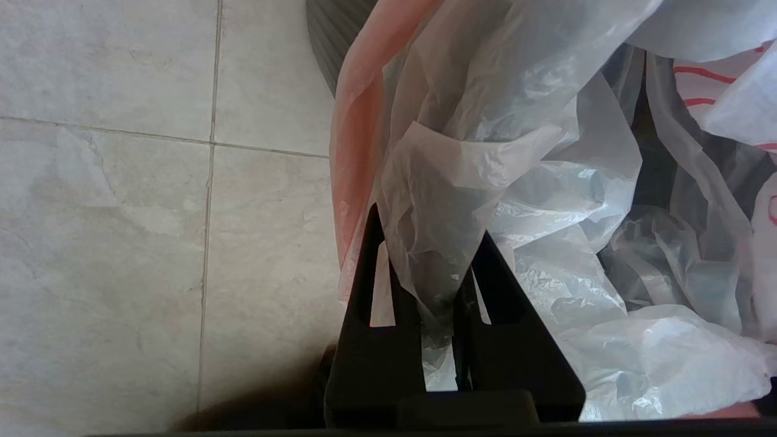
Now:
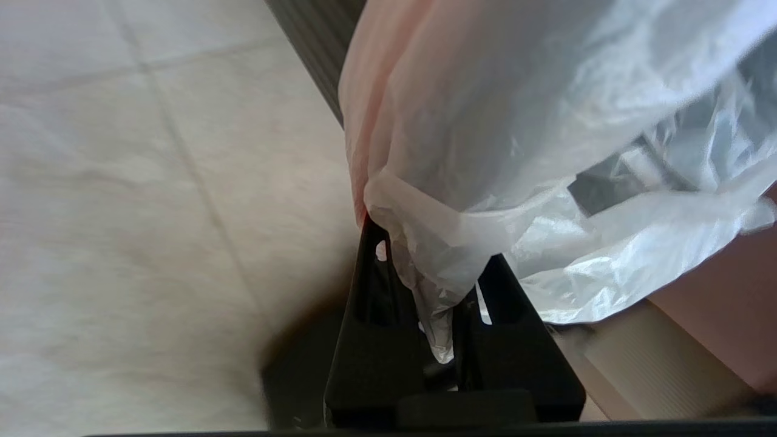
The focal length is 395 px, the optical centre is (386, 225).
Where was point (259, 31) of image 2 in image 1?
[325, 148]
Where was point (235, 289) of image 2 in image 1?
[186, 353]
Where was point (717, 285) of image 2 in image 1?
out of view
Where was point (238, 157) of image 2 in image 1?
[254, 238]
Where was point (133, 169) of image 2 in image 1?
[153, 219]
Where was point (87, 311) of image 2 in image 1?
[21, 333]
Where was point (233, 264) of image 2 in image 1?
[197, 329]
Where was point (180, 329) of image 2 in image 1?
[108, 377]
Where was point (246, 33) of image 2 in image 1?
[314, 145]
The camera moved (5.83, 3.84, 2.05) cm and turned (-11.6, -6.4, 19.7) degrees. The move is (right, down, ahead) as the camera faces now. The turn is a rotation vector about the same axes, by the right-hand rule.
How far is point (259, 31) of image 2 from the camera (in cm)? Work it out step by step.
Match in image 1: (325, 148)
Lens distortion: small
Without the rotation = (325, 148) rotated by (11.6, 6.4, -19.7) degrees = (329, 83)
Shift in x = 329 - 259 = 70 px
Pixels from centre = 329 - 386 = -57 px
Depth = (focal length * move right - pixels from centre * move ahead) / shift = (395 * 5.83 - (-57) * 2.05) / 70 = (2302.85 - (-116.85)) / 70 = 2419.7 / 70 = 34.6 cm
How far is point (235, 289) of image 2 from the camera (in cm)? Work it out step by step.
Match in image 1: (186, 353)
Lens distortion: small
Without the rotation = (186, 353) rotated by (11.6, 6.4, -19.7) degrees = (283, 313)
Shift in x = 283 - 235 = 48 px
Pixels from centre = 283 - 386 = -103 px
Depth = (focal length * move right - pixels from centre * move ahead) / shift = (395 * 5.83 - (-103) * 2.05) / 48 = (2302.85 - (-211.15)) / 48 = 2514 / 48 = 52.4 cm
